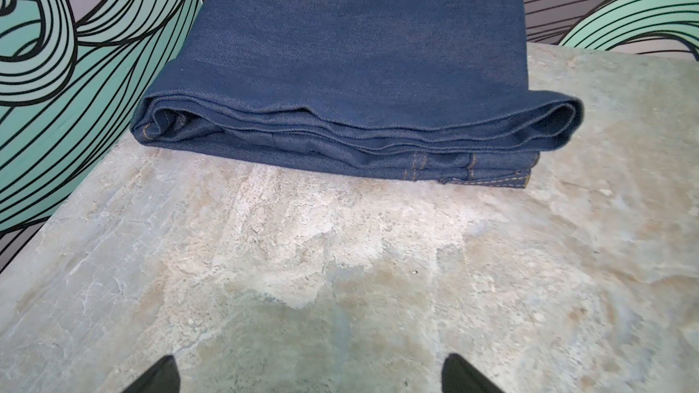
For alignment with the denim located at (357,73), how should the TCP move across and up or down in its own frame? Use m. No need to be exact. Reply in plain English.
The sideways and vertical offset from the gripper's axis to the denim located at (357,73) is 0.05 meters right and 0.08 meters up.
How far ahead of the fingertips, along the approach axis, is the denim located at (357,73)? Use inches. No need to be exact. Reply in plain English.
The forward distance from the fingertips along the gripper's pointing direction to the denim located at (357,73) is 8 inches.
